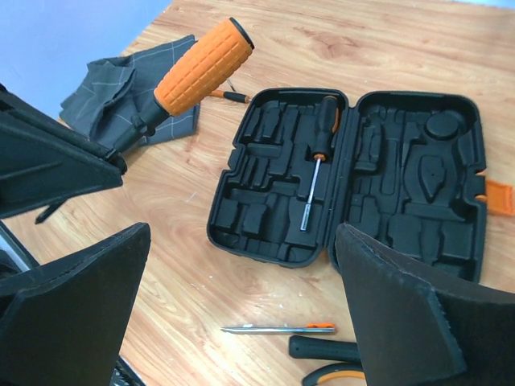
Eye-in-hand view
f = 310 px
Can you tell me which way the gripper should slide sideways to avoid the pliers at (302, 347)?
left
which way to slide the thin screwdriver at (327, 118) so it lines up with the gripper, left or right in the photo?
left
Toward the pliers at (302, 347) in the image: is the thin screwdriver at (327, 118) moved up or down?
down
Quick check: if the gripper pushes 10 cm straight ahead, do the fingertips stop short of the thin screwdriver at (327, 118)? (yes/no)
yes
